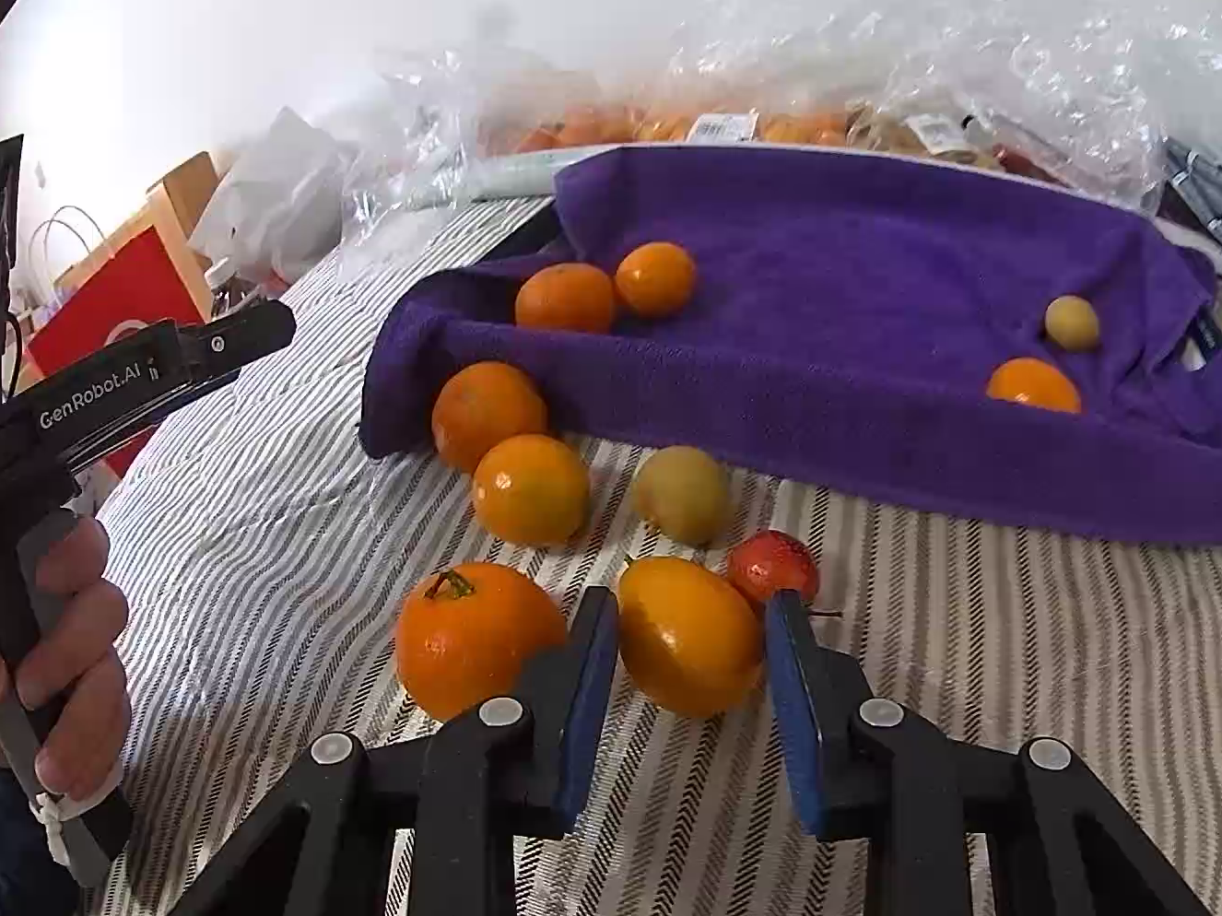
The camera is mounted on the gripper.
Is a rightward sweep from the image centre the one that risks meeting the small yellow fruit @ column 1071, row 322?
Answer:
yes
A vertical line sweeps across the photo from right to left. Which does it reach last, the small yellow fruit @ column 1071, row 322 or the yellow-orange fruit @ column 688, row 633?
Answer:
the yellow-orange fruit
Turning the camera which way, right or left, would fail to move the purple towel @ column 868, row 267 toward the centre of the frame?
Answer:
left
